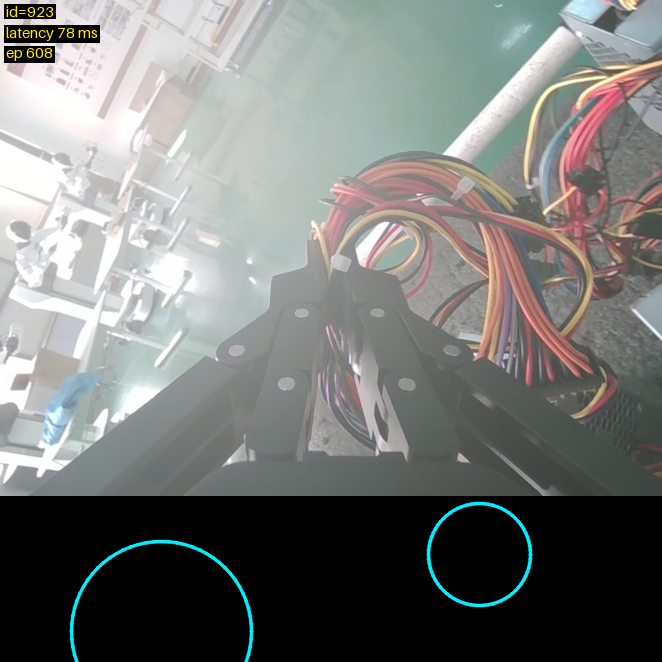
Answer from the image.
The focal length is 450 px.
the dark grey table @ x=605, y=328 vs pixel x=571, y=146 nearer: pixel x=571, y=146
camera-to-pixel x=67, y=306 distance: 3729 millimetres
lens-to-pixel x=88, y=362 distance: 2980 millimetres
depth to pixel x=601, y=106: 257 millimetres
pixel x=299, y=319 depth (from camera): 119 millimetres
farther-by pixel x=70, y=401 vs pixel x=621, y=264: 2202 millimetres
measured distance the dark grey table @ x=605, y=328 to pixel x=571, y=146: 165 millimetres
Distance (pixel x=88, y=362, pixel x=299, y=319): 3395 millimetres
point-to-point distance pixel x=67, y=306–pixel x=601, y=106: 4270 millimetres
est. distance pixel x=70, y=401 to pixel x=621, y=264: 2910 millimetres
